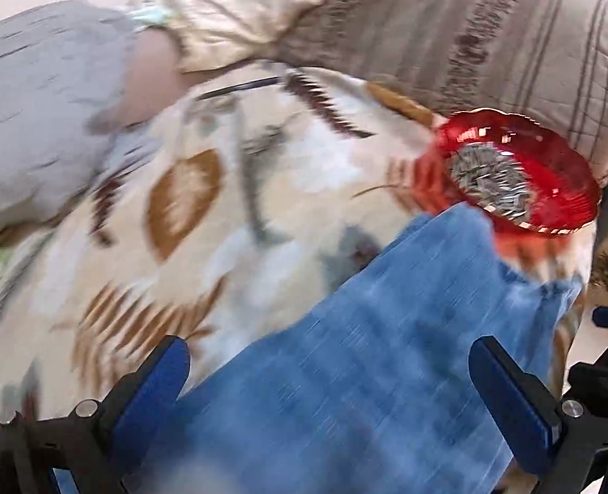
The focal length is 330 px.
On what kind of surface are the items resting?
The items are resting on a soft surface covered with pale, leaf-printed fabric.

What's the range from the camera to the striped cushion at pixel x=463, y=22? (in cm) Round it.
About 36 centimeters

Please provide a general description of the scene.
A blue cloth lies in the foreground between two dark gripper fingers, with a red bowl holding many small greyish pieces near its far end. Both are on fabric printed with leaves and ferns. Cushions or similar soft furnishings are visible in the background, and parts of the image are blurred.

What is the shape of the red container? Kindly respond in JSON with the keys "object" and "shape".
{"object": "red container", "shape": "round"}

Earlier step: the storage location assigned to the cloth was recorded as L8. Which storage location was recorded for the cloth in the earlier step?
Location L8

